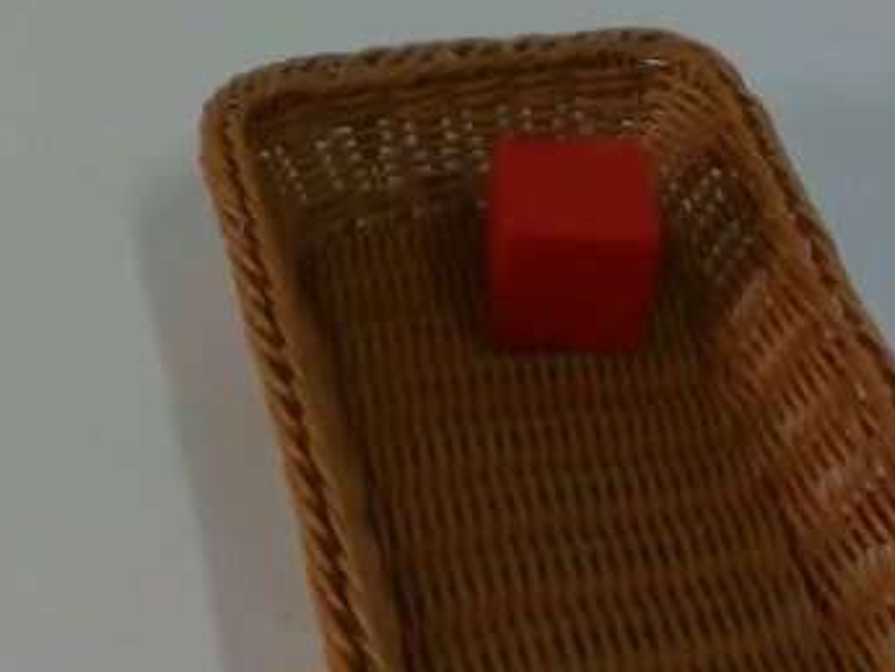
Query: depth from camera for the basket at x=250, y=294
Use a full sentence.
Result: In camera coordinates, the basket at x=250, y=294 has a depth of 471mm.
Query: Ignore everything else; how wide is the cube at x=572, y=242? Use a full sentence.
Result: The physical width of the cube at x=572, y=242 comes out to 54mm.
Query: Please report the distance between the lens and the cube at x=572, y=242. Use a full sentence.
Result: Measured from the camera, the cube at x=572, y=242 is 487mm away.
